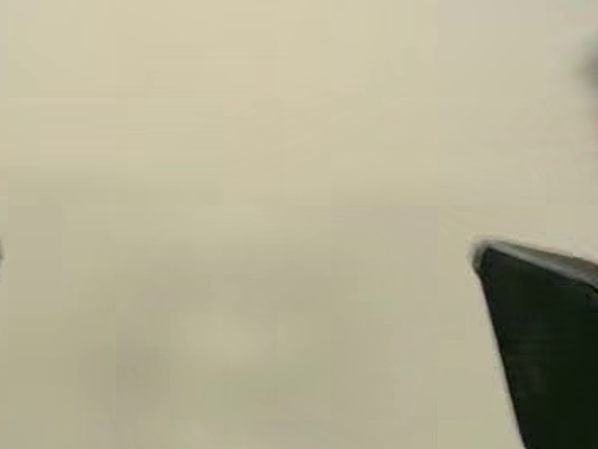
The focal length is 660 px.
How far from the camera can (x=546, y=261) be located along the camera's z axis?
0.085 meters

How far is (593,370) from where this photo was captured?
7.3cm

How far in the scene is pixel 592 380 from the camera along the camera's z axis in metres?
0.073

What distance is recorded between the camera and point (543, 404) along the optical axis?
0.083m

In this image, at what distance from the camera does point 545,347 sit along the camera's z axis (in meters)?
0.083
